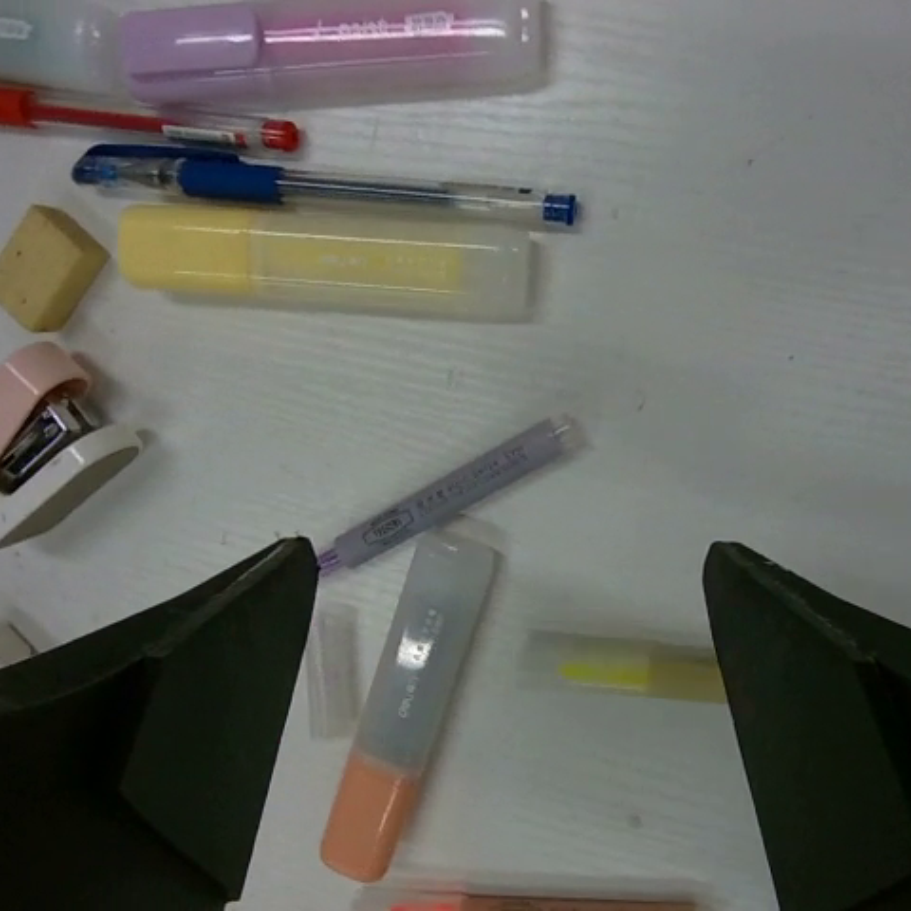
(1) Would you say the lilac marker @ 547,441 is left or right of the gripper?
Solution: I'm going with right.
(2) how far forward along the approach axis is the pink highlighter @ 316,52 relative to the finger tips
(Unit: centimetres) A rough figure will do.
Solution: I'd say 12 cm.
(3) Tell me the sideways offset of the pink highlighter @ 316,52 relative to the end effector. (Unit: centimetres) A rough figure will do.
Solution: 5 cm to the left, approximately.
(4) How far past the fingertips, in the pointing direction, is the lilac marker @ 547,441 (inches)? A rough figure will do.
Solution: The lilac marker @ 547,441 is 2 in ahead.
